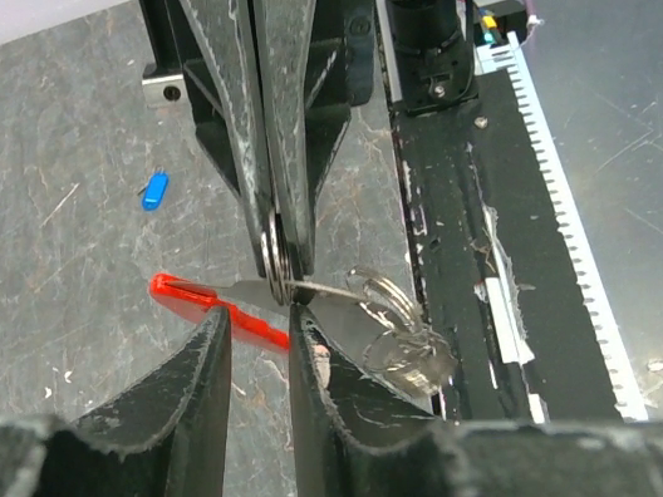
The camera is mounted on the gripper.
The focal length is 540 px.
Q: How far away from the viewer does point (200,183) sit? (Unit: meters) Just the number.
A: 0.569
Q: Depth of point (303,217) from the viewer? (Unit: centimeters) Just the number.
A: 12.1
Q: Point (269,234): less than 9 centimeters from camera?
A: Nope.
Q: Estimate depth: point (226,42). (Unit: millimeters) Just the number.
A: 124
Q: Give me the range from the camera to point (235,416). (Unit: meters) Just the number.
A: 0.436
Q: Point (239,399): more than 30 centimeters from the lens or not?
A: Yep.
